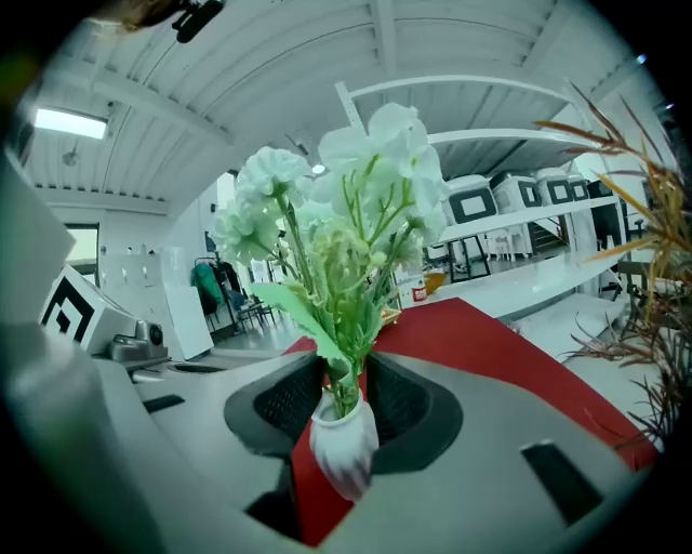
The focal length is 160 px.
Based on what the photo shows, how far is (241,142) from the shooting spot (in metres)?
1.38

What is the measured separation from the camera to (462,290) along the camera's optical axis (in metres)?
0.89

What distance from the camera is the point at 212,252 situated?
2697mm

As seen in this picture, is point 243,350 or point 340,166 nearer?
point 340,166

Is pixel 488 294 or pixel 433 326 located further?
pixel 488 294

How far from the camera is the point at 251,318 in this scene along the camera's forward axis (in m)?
2.95

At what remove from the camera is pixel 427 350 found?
0.30 metres

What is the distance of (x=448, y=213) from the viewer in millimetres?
682

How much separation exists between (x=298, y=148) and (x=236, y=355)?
539.3 cm

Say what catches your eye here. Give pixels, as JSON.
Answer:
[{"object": "small white ribbed vase", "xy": [344, 454]}]

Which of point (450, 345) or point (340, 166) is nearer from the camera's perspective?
point (340, 166)

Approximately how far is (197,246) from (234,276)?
924mm

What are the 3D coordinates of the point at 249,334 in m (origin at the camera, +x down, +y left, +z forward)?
(1.108, 1.786, 2.597)

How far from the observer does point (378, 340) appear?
0.41m

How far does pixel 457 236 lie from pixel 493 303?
0.38 meters

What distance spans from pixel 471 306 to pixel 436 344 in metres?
0.23

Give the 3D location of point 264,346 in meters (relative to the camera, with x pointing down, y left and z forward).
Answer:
(1.017, 1.163, 2.020)

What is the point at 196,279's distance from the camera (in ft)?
7.39
